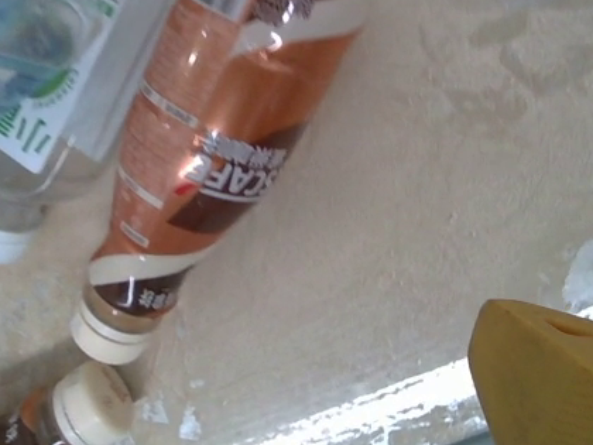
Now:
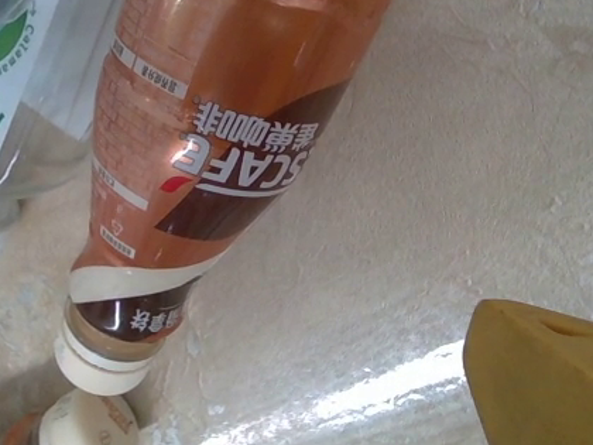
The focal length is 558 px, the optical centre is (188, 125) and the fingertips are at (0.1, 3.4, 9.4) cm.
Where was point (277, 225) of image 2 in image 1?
[251, 232]
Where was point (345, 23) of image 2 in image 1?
[307, 82]
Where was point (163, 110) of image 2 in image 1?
[179, 135]
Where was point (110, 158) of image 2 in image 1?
[136, 170]
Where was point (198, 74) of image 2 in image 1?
[206, 111]
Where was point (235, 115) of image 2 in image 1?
[229, 140]
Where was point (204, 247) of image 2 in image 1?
[200, 239]
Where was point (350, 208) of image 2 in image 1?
[307, 218]
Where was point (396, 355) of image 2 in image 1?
[340, 334]
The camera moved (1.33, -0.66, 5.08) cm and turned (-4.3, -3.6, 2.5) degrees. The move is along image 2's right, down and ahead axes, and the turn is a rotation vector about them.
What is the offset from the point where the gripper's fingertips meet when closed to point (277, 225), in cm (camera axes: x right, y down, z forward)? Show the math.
Match in image 1: (251, 232)
Lens distortion: small
Without the rotation = (251, 232) rotated by (4.3, 3.6, -2.5) degrees = (290, 186)
Parallax in y = 186 − 225 = -39 px
Pixels from centre = 186 − 125 = 61 px
Depth = (focal length × move down − pixels from centre × move ahead) ÷ parallax = (558 × (-0.66) − 61 × 5.08) ÷ (-39) = (-368.28 − 309.88) ÷ (-39) = -678.16 ÷ (-39) = 17.4 cm
Right of the camera = (x − centre x) × depth ÷ focal length = (277 − 188) × 17.4 ÷ 558 = 2.8 cm
Down from the camera = (y − centre y) × depth ÷ focal length = (225 − 125) × 17.4 ÷ 558 = 3.1 cm
Offset = (right, down, depth) − fingertips = (2.8, 3.1, 17.4) − (0.1, 3.4, 9.4) = (2.7, -0.3, 8.0) cm
Would closing now pinch that exact spot? no
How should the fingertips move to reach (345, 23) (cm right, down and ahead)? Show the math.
Match in image 1: (307, 82)
Lens distortion: small, but the shift is too small to rely on once the turn is undone
Estimated depth ≈ 11.0 cm
Right of the camera = (x − centre x) × depth ÷ focal length = (345 − 188) × 11.0 ÷ 558 = 3.1 cm
Down from the camera = (y − centre y) × depth ÷ focal length = (23 − 125) × 11.0 ÷ 558 = -2.0 cm
Offset = (right, down, depth) − fingertips = (3.1, -2.0, 11.0) − (0.1, 3.4, 9.4) = (3.0, -5.4, 1.6) cm
Would closing now pinch that exact spot? no
